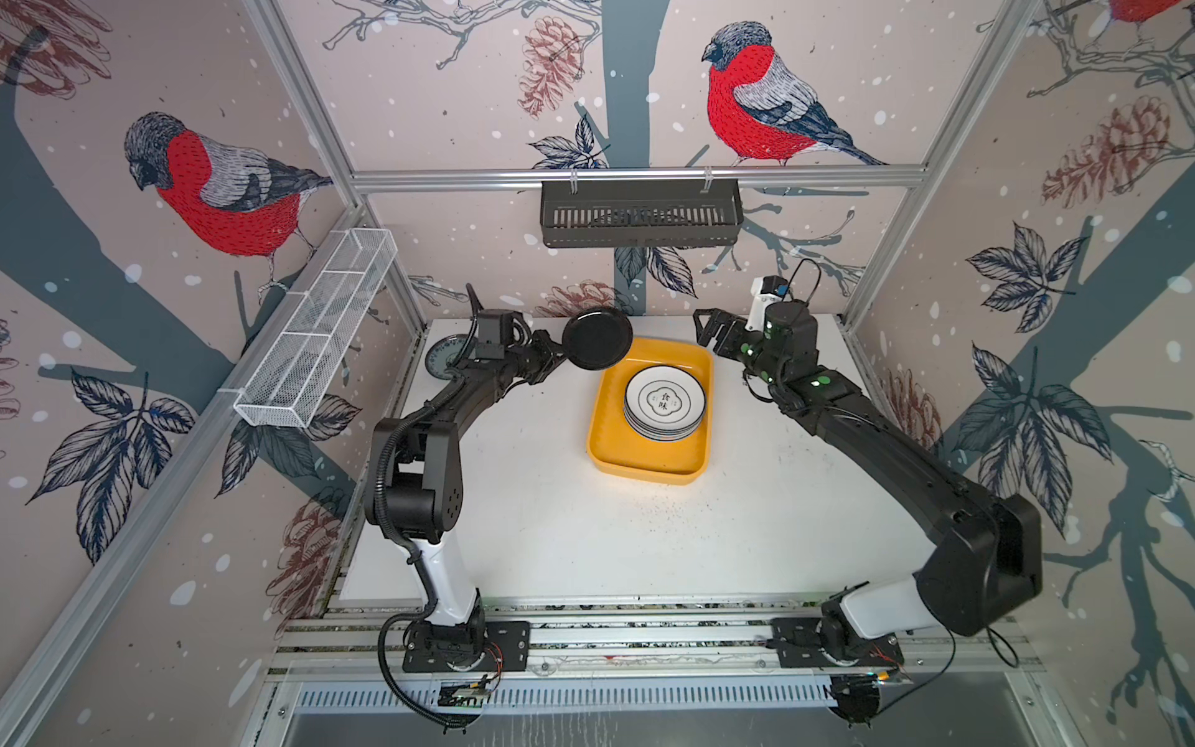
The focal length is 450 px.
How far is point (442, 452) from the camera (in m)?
0.547
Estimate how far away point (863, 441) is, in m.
0.521
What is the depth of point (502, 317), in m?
0.767
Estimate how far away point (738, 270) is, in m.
1.162
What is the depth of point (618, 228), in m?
1.063
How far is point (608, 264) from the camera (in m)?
1.147
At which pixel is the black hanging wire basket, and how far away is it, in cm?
(706, 211), 95.3 cm
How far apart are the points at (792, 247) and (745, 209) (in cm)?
16.6
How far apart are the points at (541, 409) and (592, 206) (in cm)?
47.4
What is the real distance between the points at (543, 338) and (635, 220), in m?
0.398
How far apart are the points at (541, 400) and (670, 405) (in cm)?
30.6
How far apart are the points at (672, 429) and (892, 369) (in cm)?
58.2
